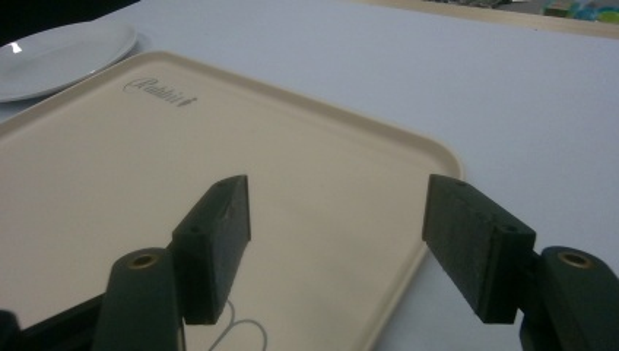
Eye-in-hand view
Order the point at (603,171) and the point at (101,158) by distance to the camera: which is closest?

The point at (603,171).

Which one's further back, the point at (232,163) or the point at (234,189)?

The point at (232,163).

Report the depth difference of the point at (333,211) with respect to the point at (240,316). Use millimetres.

41 millimeters.

Find the distance between the point at (527,87) and the camera. Use millimetres.

285 millimeters.

